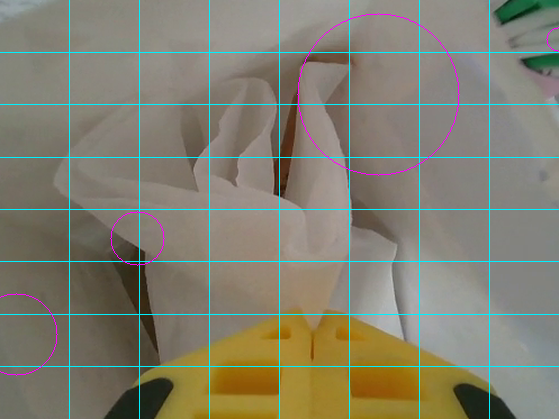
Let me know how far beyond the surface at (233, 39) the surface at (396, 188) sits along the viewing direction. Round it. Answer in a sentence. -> The additional distance from the camera to the surface at (396, 188), beyond the surface at (233, 39), is 0.05m.
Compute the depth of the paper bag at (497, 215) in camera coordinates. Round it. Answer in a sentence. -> The camera is separated from the paper bag at (497, 215) by 0.11m.
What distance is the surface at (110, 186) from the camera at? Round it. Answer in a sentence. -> The surface at (110, 186) appears at a camera distance of 0.11m.
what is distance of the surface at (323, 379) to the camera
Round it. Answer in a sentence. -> In camera coordinates, the surface at (323, 379) has a depth of 0.07m.
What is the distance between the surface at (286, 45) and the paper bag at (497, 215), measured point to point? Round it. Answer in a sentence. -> The distance separating the surface at (286, 45) and the paper bag at (497, 215) is roughly 0.07m.
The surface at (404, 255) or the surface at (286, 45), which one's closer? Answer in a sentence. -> Looking at the surface at (286, 45) and the surface at (404, 255), the camera sits closer to the surface at (286, 45).
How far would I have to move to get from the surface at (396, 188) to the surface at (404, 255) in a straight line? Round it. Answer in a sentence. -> Taking depth into account, the surface at (396, 188) and the surface at (404, 255) are 0.03m apart.
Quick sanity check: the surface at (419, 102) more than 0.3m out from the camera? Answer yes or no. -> no
